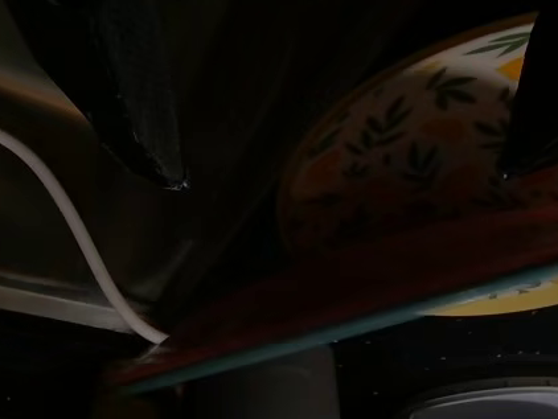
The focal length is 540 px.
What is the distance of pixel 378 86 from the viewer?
0.17 metres

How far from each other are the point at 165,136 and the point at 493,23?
0.11 m

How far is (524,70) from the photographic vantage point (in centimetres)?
9.9

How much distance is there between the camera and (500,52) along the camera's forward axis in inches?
6.19

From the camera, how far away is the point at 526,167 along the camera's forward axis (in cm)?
10.1

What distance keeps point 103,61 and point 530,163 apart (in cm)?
7.6

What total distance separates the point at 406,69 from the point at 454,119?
0.085ft

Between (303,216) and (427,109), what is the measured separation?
0.199 feet

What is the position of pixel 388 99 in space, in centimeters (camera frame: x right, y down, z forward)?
(3.4, -3.5, 17.1)

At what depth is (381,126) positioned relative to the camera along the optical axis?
179mm

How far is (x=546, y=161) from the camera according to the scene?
0.10 metres

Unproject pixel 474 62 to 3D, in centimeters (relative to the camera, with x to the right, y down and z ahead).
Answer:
(5.8, -4.4, 16.1)

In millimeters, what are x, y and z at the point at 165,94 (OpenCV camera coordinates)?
(-21, -21, 103)

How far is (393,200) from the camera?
198mm

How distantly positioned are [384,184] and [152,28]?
12.1cm

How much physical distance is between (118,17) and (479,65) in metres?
0.12

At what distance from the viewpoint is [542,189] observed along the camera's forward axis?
19.1 cm

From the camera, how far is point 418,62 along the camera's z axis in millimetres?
162
